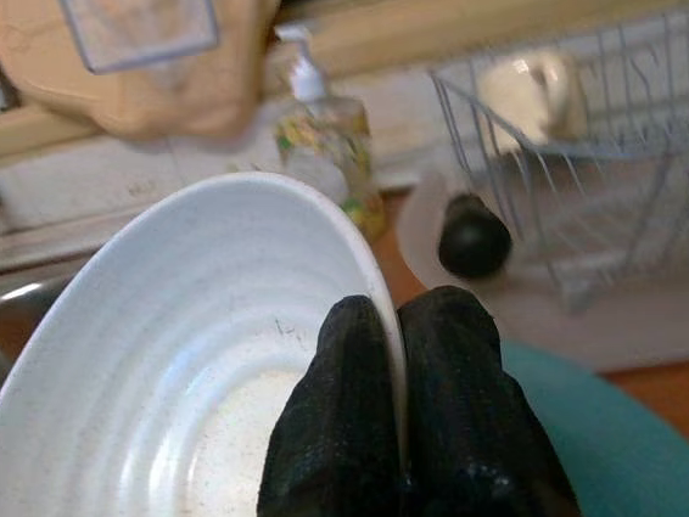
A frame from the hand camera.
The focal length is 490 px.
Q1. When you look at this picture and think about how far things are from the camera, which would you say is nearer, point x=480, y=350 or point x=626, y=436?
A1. point x=480, y=350

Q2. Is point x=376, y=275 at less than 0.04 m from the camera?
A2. no

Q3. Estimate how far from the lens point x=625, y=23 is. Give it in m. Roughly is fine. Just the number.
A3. 0.46

